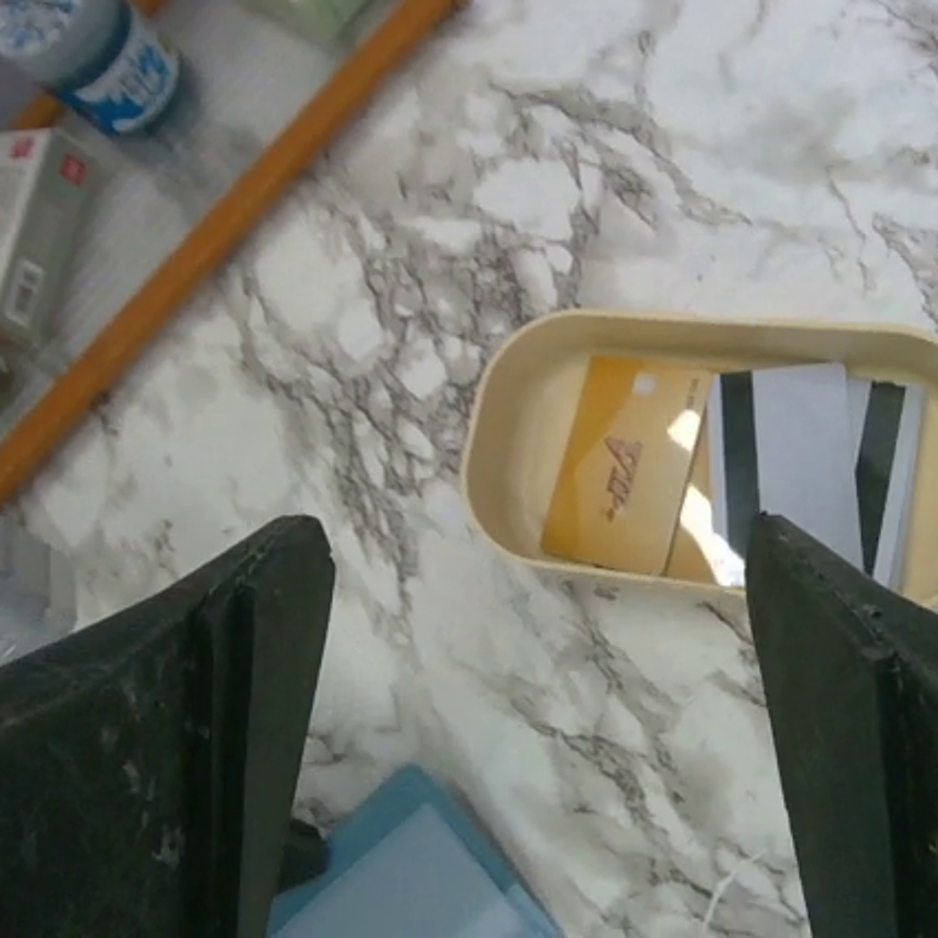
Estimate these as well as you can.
Should a centred tool travel away from or towards the right side of the frame to grab the tan card located at <611, 525>? Answer in JSON. -> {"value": "towards"}
Which side of the image is free of the tan card located at <611, 525>, right or left? Answer in JSON. -> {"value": "left"}
